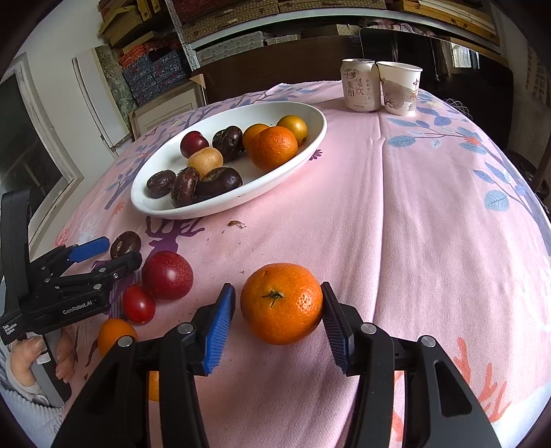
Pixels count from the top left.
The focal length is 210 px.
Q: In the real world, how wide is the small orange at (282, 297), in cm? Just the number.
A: 4.0
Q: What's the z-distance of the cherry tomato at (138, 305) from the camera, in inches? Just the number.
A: 5.1
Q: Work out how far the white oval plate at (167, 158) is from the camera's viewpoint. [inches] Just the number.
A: 11.2
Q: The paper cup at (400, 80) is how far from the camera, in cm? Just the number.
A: 20.3
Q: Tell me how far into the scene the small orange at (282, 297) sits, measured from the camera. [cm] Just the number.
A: 9.4
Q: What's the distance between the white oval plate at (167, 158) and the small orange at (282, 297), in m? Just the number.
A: 0.297
